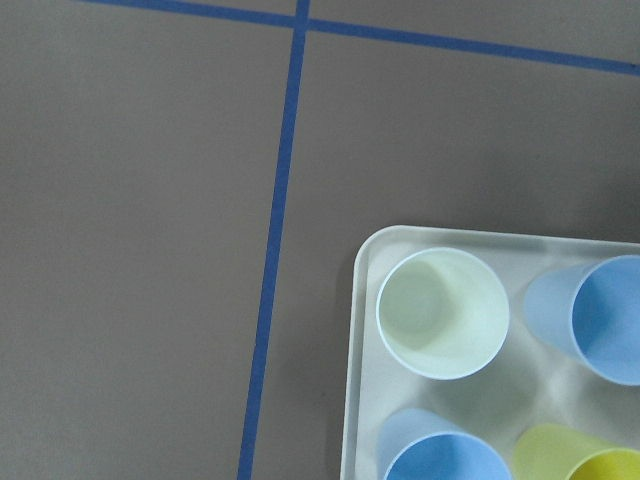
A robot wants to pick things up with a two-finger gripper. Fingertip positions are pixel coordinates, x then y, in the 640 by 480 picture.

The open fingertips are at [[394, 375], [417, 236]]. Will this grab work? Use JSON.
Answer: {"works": true}

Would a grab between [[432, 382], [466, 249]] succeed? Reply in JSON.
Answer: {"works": true}

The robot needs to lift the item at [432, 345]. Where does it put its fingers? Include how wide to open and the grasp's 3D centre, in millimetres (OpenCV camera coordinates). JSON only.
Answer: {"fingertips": [[410, 379], [448, 240]], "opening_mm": 90, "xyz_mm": [68, 42, 292]}

